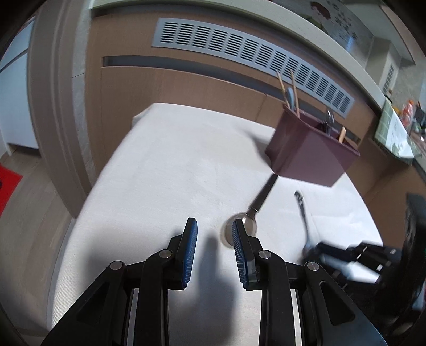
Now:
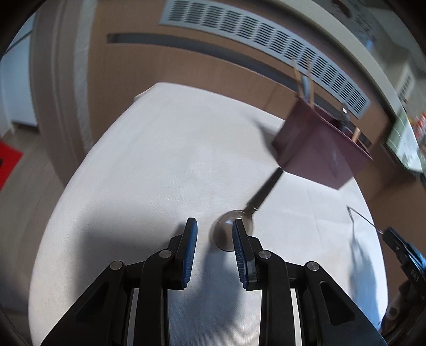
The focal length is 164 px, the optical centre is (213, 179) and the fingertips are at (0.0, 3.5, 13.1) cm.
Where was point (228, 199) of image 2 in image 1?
[233, 204]
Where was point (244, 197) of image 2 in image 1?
[246, 202]
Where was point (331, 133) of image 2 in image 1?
[318, 137]
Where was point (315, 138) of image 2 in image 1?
[303, 143]
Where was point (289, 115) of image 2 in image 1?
[279, 124]
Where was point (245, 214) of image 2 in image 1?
[249, 215]
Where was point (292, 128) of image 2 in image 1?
[282, 135]
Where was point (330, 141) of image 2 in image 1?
[317, 144]
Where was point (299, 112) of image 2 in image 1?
[287, 120]
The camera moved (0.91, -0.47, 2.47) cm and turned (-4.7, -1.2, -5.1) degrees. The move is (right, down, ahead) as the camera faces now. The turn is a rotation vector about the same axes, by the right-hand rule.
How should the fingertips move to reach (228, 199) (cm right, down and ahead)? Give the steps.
Same point in image 1: (233, 204)
Lens distortion: small
Corrected for the turn = (233, 204) rotated by (4.7, 1.2, 5.1) degrees = (235, 192)
Disparity in x = 235 - 228 = 7 px, too small to triangulate
Depth ≈ 17.2 cm
Right of the camera = (x - centre x) × depth / focal length = (228 - 213) × 17.2 / 164 = 1.6 cm
Down from the camera = (y - centre y) × depth / focal length = (199 - 179) × 17.2 / 164 = 2.1 cm
Offset = (right, down, depth) - fingertips = (1.6, 2.1, 17.2) - (0.0, 3.5, 13.1) = (1.6, -1.4, 4.1) cm
Is that point where the fingertips would close? no
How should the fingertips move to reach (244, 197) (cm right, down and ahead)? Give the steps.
Same point in image 1: (246, 202)
Lens distortion: small
Corrected for the turn = (246, 202) rotated by (4.7, 1.2, 5.1) degrees = (248, 191)
Disparity in y = 191 - 197 = -6 px, too small to triangulate
Depth ≈ 18.0 cm
Right of the camera = (x - centre x) × depth / focal length = (244 - 213) × 18.0 / 164 = 3.4 cm
Down from the camera = (y - centre y) × depth / focal length = (197 - 179) × 18.0 / 164 = 2.0 cm
Offset = (right, down, depth) - fingertips = (3.4, 2.0, 18.0) - (0.0, 3.5, 13.1) = (3.4, -1.5, 4.9) cm
Is that point where the fingertips would close? no
